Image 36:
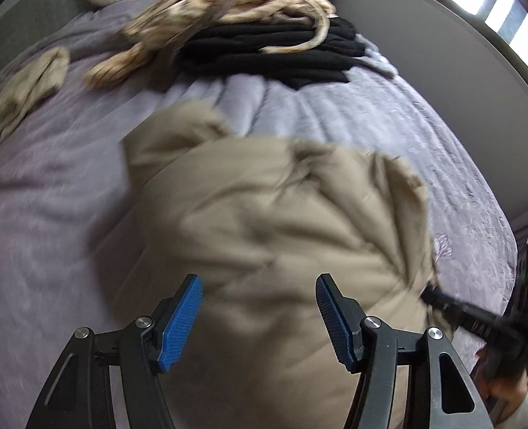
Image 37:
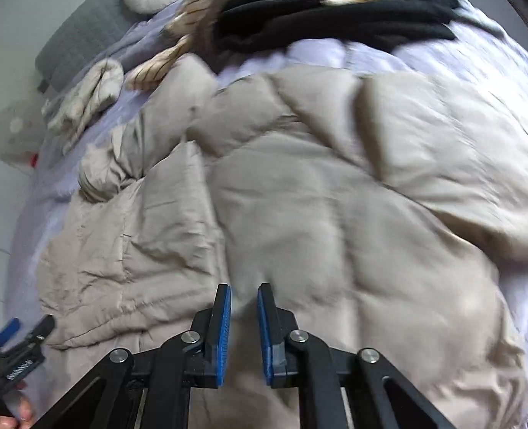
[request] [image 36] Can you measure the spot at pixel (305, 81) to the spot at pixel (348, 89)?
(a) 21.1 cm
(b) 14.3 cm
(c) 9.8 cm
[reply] c
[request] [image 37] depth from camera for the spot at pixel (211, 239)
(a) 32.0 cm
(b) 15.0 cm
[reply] b
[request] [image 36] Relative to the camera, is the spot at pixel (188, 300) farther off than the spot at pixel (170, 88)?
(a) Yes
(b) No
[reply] b
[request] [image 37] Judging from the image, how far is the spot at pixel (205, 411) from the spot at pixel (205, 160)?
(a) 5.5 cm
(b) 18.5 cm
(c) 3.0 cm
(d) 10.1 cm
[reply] b
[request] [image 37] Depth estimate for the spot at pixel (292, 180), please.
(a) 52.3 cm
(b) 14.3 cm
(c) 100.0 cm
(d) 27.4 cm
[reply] b
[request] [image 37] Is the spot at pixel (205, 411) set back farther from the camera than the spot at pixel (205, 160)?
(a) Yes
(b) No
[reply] b
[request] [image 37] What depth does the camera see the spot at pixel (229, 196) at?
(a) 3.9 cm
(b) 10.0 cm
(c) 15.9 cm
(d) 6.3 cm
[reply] c
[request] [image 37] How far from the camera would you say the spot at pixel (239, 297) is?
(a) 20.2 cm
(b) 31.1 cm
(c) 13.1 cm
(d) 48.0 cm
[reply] c
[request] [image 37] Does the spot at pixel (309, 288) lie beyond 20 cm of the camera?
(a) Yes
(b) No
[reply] b
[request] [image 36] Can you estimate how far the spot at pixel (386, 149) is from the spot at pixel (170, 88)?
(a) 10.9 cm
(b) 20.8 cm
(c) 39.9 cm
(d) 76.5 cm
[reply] c
